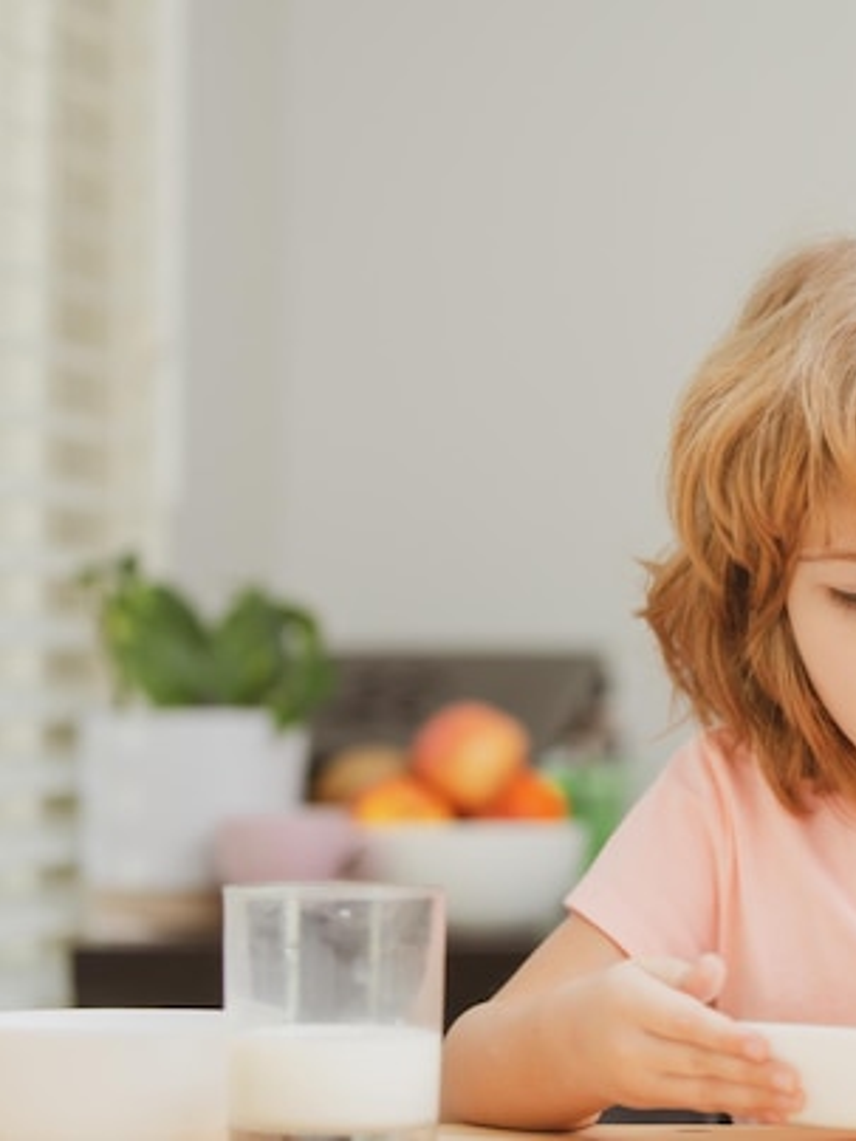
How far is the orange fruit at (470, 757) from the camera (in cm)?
319.9
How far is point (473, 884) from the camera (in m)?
2.98
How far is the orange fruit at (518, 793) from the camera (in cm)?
319.9
